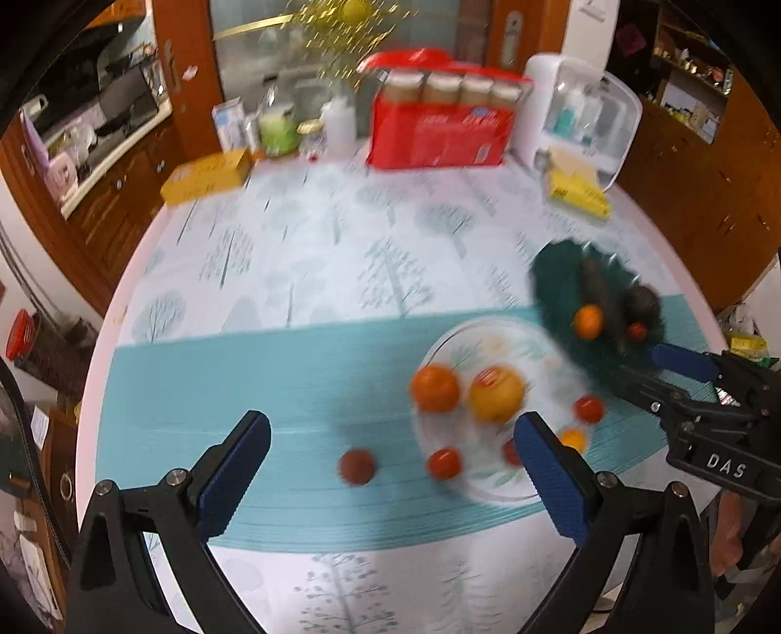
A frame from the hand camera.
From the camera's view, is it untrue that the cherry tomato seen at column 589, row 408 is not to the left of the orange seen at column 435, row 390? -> no
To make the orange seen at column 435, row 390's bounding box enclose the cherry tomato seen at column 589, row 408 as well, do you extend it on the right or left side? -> right
